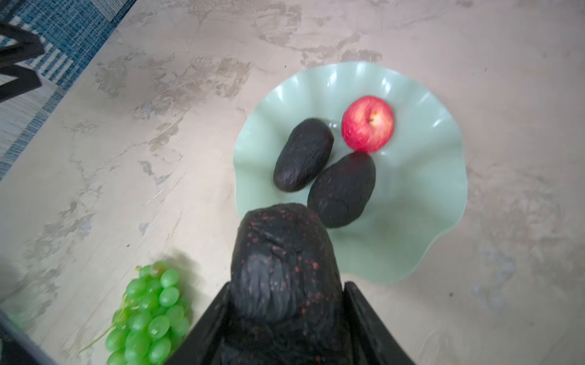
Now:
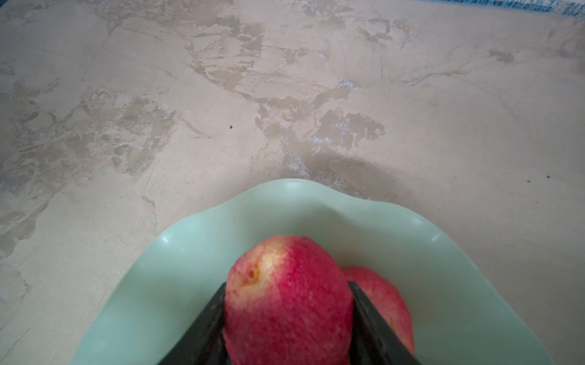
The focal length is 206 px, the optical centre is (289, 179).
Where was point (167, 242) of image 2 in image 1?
[268, 99]
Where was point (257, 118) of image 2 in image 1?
[301, 59]
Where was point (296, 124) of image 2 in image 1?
[326, 60]
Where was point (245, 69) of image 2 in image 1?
[291, 33]
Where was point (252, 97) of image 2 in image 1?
[297, 48]
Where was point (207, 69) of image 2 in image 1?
[267, 36]
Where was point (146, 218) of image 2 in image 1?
[240, 118]
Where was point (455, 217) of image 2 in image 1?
hidden
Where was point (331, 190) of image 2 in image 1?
[347, 66]
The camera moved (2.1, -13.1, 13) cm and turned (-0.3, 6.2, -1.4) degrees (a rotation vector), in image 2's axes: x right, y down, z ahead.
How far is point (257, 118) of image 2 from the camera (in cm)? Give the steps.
Same point in image 1: (301, 59)
Lens distortion: small, but non-square pixels can throw off triangulation
Depth by eye ≈ 21.6 cm
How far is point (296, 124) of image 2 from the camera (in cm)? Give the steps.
Same point in image 1: (326, 60)
Lens distortion: small, but non-square pixels can throw off triangulation
Depth by eye ≈ 20.9 cm
